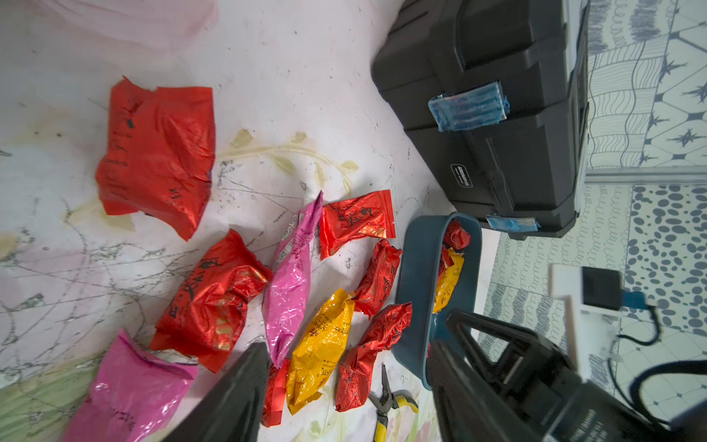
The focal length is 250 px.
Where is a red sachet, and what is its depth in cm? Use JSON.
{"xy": [157, 153], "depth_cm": 14.6}
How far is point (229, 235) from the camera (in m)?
0.204
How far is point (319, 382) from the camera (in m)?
0.247
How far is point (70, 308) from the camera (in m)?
0.151
